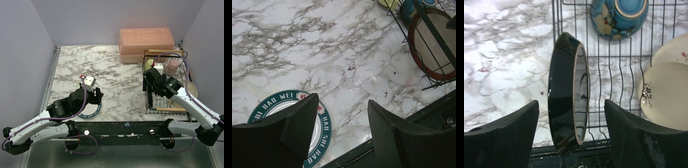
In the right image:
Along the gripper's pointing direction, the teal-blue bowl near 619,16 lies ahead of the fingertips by 0.172 m.
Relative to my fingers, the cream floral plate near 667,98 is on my right.
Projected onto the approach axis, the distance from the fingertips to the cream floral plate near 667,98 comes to 0.086 m.
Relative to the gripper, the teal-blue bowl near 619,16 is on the right.
